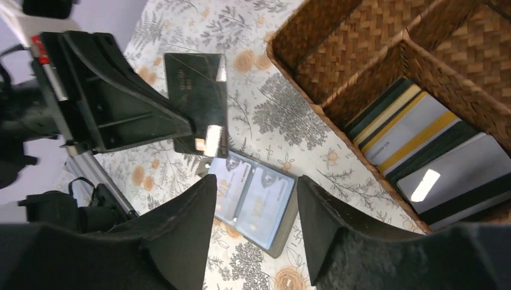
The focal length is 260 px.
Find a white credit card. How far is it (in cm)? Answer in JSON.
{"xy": [269, 193], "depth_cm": 33.8}
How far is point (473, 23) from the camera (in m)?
0.26
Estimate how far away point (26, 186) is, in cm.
65.9
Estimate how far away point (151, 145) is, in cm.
50.5
